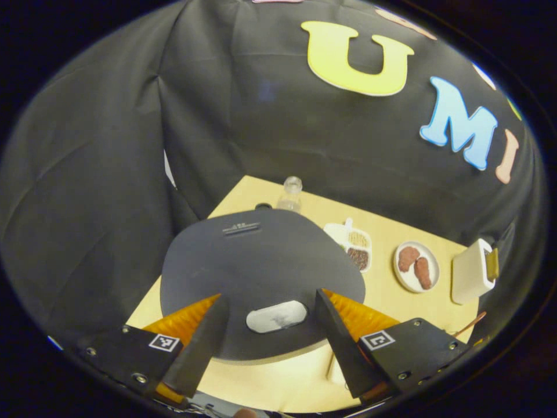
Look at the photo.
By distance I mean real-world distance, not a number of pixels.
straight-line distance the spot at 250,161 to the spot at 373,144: 46.5 centimeters
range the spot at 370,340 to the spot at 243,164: 75.1 centimeters
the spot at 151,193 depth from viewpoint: 65.7 centimeters
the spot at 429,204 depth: 59.0 centimeters
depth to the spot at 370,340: 6.1 centimeters
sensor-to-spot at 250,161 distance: 70.9 centimeters
